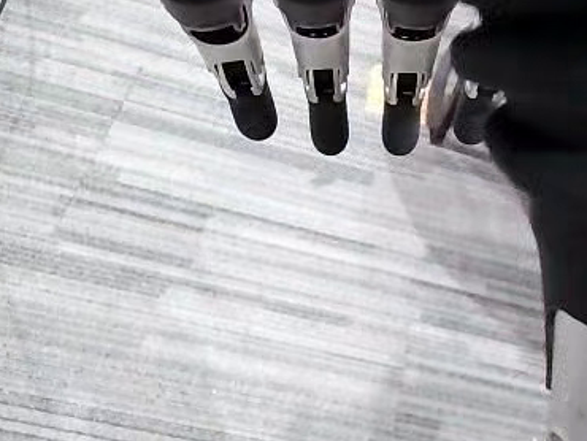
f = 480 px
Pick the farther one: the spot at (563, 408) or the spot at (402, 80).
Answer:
The spot at (402, 80)
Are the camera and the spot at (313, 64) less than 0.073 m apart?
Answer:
No
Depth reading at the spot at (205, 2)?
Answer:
0.103 m
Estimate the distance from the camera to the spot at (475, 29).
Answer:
0.066 m
